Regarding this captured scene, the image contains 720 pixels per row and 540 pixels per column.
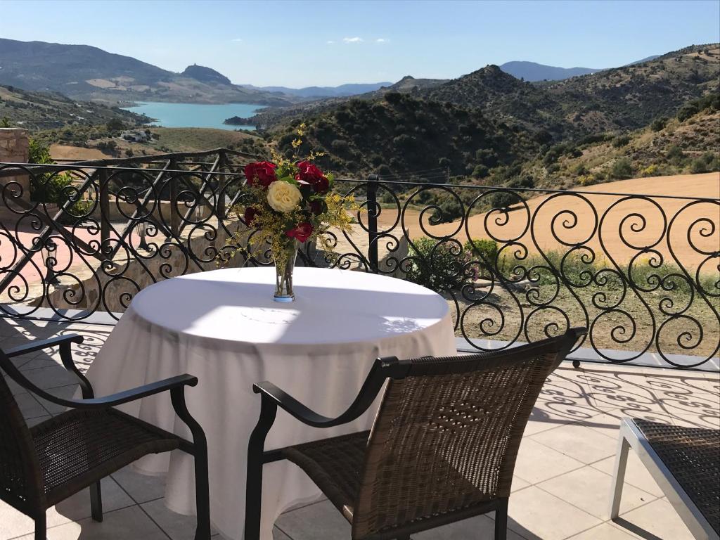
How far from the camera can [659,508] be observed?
2.56 metres

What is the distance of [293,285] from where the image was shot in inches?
107

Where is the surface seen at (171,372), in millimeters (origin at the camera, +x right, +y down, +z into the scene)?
(-580, 314, 2064)

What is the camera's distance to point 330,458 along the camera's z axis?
1887mm

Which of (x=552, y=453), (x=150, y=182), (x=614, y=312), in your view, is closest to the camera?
(x=552, y=453)

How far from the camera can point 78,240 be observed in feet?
19.9

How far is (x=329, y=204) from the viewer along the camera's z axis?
93.0 inches

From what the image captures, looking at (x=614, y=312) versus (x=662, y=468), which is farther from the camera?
(x=614, y=312)

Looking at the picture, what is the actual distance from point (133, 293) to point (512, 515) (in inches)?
181

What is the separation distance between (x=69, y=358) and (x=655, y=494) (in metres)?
2.26

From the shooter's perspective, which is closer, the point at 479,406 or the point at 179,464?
the point at 479,406

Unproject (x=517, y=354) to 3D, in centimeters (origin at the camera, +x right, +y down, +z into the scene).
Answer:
(35, 19, 152)

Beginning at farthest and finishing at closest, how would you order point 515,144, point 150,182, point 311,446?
point 515,144, point 150,182, point 311,446

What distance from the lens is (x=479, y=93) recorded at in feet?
148

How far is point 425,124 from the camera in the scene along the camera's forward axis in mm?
36531

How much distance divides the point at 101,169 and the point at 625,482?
12.5 feet

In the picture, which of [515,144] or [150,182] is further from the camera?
[515,144]

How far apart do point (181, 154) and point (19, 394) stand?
3.50 m

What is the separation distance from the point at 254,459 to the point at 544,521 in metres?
1.18

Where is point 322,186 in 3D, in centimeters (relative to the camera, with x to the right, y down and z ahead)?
(-13, -29, 233)

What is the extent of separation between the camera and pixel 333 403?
2037 mm

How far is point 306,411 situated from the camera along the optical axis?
1732mm

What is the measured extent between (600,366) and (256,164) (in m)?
2.71
